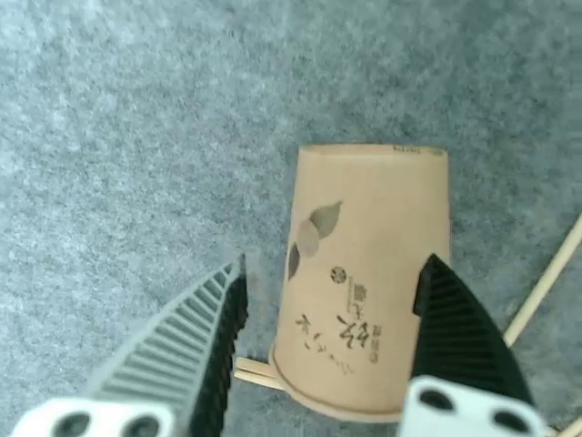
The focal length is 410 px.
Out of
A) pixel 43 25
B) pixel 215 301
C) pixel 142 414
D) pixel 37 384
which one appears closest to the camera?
pixel 142 414

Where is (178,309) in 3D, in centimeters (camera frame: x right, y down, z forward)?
(-2.7, 2.4, 10.7)

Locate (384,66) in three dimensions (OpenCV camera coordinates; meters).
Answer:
(0.043, -0.064, 0.177)

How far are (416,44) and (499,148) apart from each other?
62 mm

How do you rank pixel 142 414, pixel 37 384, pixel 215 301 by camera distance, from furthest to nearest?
pixel 37 384 → pixel 215 301 → pixel 142 414

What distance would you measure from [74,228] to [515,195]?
0.692 ft

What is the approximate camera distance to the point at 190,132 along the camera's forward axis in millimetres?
183

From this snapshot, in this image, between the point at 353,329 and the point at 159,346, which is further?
the point at 353,329

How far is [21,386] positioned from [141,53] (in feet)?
0.663

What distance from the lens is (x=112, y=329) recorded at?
0.222 m

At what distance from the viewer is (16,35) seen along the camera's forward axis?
16.8cm

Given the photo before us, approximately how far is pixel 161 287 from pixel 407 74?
0.513ft

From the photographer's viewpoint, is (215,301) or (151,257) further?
(151,257)

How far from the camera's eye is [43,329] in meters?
0.222

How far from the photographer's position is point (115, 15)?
0.545ft

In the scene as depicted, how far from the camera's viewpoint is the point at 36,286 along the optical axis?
0.691 feet

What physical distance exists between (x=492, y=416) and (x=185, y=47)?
6.40 inches

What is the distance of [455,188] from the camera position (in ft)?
0.644

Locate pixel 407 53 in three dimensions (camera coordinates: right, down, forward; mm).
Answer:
(53, -69, 176)

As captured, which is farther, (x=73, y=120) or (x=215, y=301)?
(x=73, y=120)

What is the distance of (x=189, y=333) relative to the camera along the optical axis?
0.099 m

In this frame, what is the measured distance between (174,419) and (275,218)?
0.433ft

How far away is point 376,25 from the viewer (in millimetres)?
172
